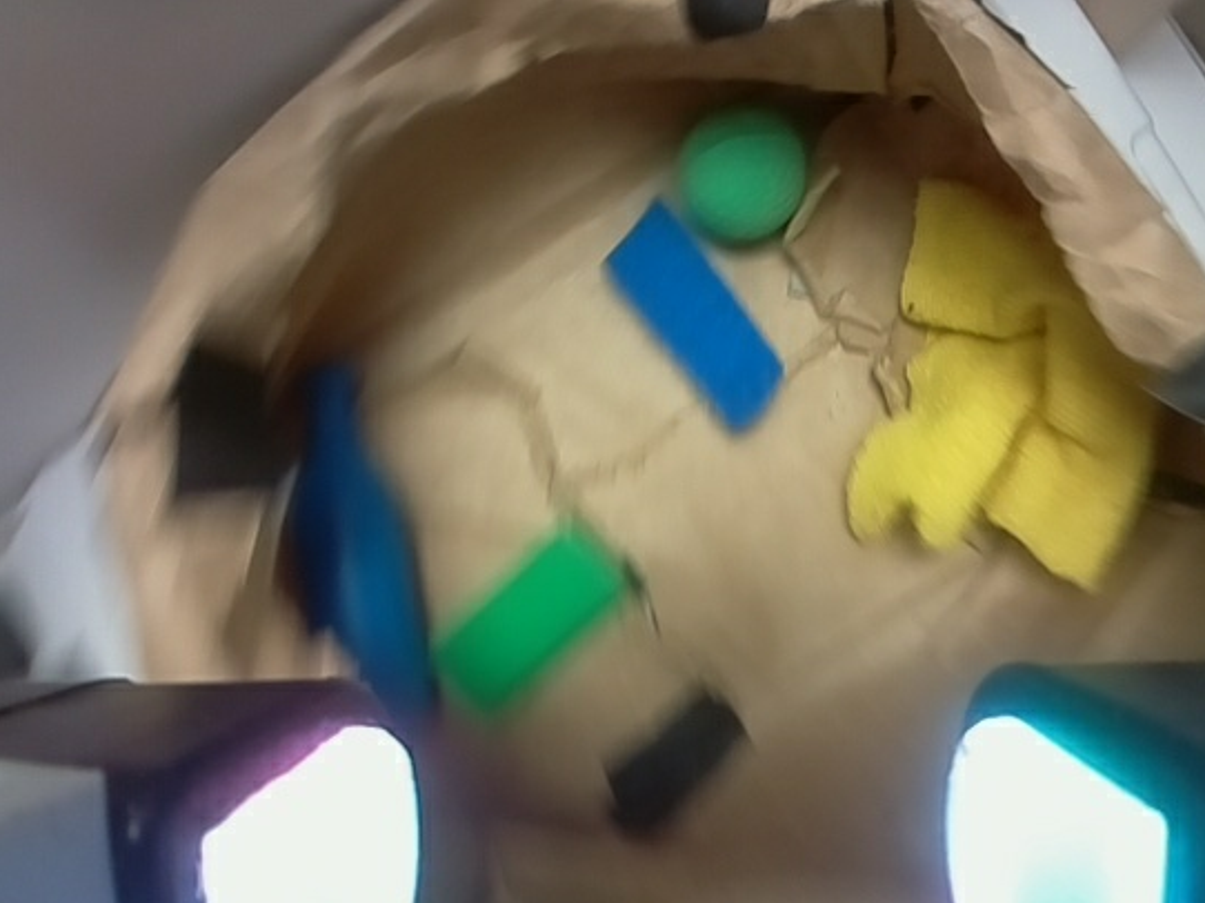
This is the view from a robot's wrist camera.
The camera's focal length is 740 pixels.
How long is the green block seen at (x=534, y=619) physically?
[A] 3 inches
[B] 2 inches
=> A
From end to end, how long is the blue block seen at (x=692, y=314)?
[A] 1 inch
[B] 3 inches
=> B
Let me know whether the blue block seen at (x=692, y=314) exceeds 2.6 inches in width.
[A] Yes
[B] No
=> B
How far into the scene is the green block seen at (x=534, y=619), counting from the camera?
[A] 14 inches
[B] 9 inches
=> B
